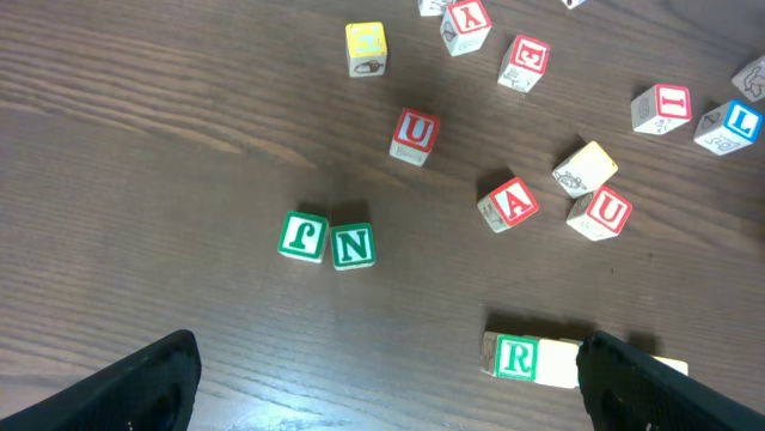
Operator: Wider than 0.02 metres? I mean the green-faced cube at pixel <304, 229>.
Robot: Yes.
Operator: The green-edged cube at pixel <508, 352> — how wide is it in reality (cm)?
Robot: Approximately 3.8 centimetres.
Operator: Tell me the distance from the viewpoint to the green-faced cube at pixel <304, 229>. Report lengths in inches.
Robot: Approximately 10.8 inches.
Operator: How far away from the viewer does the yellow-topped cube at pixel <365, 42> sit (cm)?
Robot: Approximately 30.6 centimetres.
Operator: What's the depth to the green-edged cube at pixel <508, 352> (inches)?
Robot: Approximately 10.6 inches.
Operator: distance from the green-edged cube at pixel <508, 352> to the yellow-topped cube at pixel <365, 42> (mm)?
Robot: Approximately 256 millimetres.
